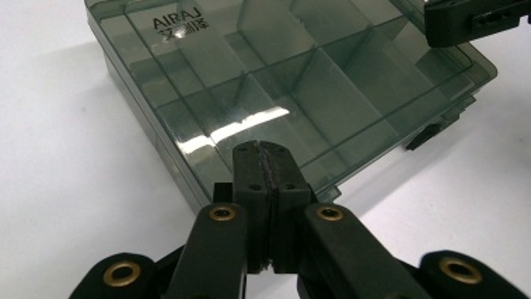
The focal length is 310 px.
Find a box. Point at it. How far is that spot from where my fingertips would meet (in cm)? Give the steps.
Where the fingertips would meet: pixel (264, 188), depth ≈ 11.4 cm
Box: pixel (278, 77), depth ≈ 16.6 cm
Forward = object depth − fingertip depth = 16.6 − 11.4 = 5.2 cm
Right of the fingertips ≈ 1.2 cm
Down from the fingertips ≈ -5.7 cm
Total distance = √(forward² + right² + down²) = √(5.2² + 1.2² + (-5.7)²) = 7.8 cm
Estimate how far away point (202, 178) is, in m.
0.101
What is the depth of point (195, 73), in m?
0.140
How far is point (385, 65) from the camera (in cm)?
18.7
